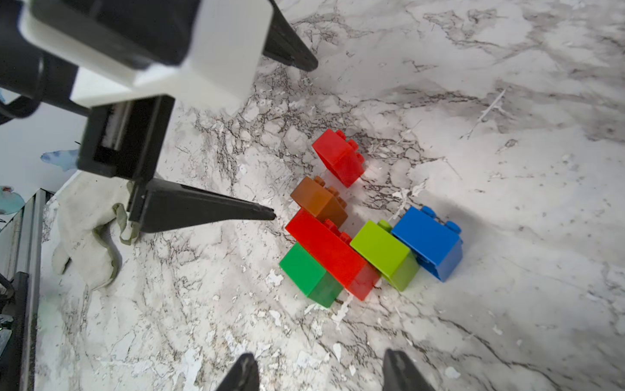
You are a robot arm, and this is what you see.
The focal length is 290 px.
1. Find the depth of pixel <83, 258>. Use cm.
34.7 centimetres
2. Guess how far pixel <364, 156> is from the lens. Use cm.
24.3 centimetres
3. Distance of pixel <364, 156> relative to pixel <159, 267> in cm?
23.2 centimetres
